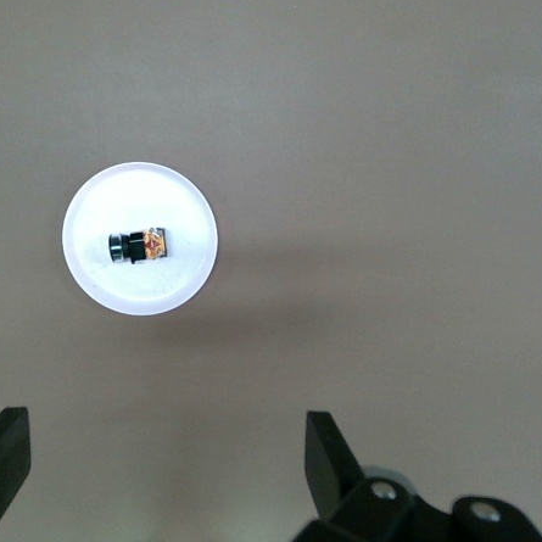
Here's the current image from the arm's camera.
For a 10cm opening, is the white plate narrow enough? Write 1 for yes and 0 for no. 0
Please report the distance between the lens and the white plate. Use centimetres. Tell me briefly. Close to 57.3cm.
